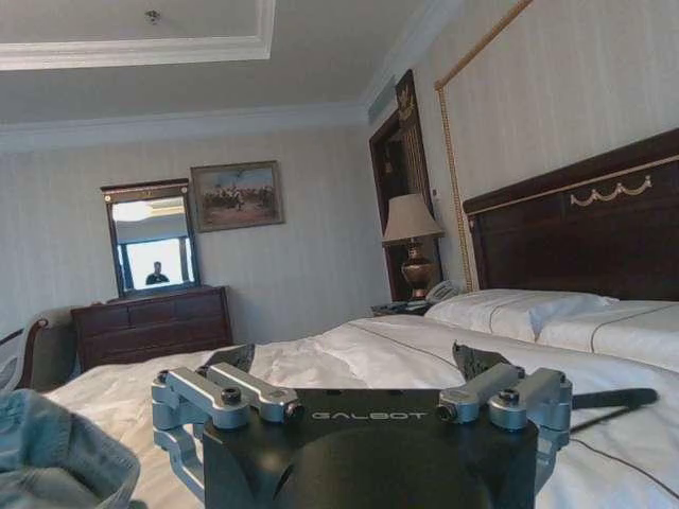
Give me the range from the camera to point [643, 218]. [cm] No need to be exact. 137
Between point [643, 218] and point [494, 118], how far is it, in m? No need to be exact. 1.00
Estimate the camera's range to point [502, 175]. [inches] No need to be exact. 85
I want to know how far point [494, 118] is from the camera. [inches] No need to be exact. 85
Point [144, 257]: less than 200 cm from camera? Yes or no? No
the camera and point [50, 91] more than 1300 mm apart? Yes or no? Yes
